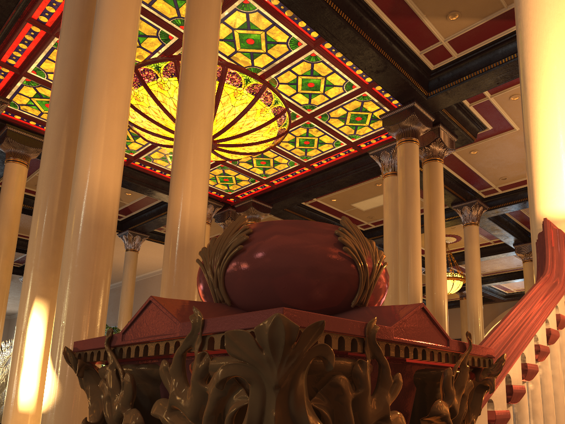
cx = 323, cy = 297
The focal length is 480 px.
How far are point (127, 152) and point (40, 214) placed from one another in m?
6.18

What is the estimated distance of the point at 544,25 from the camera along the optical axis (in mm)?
2248

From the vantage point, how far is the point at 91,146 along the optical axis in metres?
3.69

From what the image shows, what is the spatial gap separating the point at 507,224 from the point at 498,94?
6.15 meters

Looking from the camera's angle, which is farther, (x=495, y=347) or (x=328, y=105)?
(x=328, y=105)

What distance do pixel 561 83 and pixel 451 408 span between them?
2082 millimetres

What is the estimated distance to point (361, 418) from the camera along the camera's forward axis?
1.65ft

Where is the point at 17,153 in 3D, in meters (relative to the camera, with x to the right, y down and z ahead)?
(-5.35, -2.52, 8.42)

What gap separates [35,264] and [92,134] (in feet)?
4.02

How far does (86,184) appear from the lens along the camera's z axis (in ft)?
11.9

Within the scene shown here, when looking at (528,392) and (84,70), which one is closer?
(528,392)

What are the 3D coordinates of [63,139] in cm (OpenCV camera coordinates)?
(-233, -142, 433)

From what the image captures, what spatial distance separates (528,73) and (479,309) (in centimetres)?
910

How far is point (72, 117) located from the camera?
440 cm

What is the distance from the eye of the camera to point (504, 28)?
6423mm

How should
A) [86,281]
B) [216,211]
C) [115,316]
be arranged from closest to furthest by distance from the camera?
1. [86,281]
2. [216,211]
3. [115,316]

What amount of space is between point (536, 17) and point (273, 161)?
26.8ft

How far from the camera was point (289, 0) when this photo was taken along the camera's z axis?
5608 millimetres

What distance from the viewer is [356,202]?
12.2 metres

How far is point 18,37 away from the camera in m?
6.62

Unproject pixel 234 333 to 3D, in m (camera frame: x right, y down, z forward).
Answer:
(-0.08, 0.03, 0.43)

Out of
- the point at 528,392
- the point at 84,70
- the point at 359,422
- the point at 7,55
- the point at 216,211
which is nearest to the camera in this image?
the point at 359,422

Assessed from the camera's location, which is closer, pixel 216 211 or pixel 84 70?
pixel 84 70
